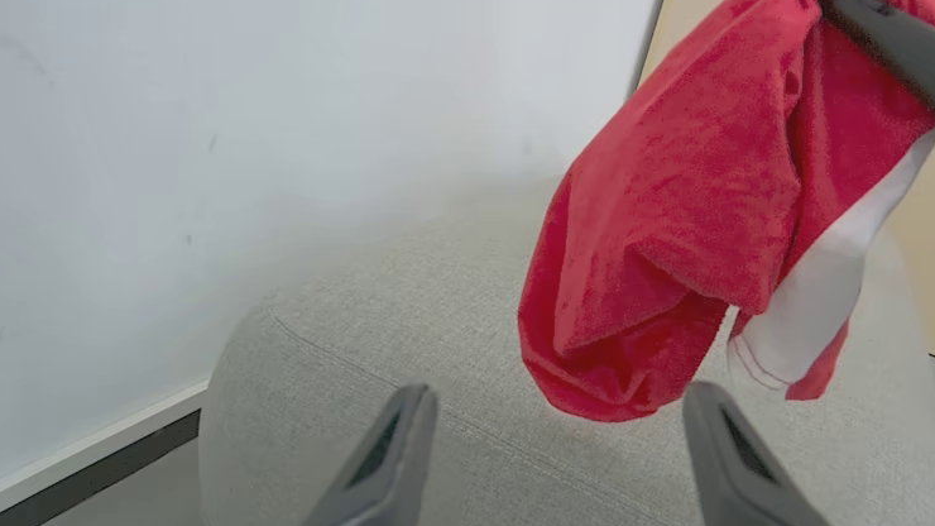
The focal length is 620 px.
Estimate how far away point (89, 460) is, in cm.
60.6
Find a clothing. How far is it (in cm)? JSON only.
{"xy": [735, 185], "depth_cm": 21.8}
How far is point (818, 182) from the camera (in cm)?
21.7
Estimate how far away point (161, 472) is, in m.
0.688
